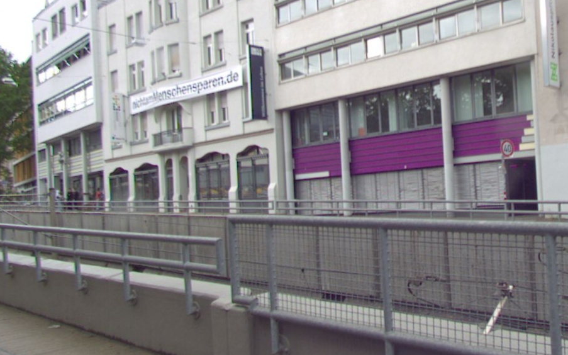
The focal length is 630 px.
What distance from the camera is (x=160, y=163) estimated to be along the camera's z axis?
44260 mm

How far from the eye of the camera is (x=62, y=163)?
5938 centimetres

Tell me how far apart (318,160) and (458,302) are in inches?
855

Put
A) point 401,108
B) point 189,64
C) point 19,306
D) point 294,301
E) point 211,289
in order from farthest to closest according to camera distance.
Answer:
point 189,64, point 401,108, point 211,289, point 294,301, point 19,306

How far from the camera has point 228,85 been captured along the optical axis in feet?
125

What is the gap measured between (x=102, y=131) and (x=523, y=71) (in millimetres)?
35154

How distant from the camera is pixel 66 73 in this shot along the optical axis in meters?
56.3

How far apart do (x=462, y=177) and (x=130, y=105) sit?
2841 centimetres

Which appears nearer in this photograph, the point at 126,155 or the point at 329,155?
the point at 329,155

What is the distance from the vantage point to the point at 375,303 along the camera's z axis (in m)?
14.4

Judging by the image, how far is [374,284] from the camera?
46.8 feet

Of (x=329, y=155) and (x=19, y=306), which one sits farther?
(x=329, y=155)

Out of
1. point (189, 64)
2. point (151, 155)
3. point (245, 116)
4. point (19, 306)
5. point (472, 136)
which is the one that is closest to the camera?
point (19, 306)

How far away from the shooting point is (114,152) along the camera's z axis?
49681mm

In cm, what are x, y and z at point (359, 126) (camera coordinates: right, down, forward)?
(391, -253, 3205)

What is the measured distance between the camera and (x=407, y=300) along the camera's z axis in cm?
1342

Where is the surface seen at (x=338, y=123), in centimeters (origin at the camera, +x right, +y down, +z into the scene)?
(339, -318, 3804)

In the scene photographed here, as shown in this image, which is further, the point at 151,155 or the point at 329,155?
the point at 151,155

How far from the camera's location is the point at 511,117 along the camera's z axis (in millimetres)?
24803

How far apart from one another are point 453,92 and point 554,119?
18.9ft

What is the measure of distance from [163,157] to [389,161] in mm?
19383

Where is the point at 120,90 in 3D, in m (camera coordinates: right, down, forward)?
(-11.68, -6.19, 48.72)

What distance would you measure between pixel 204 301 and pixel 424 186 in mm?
12811
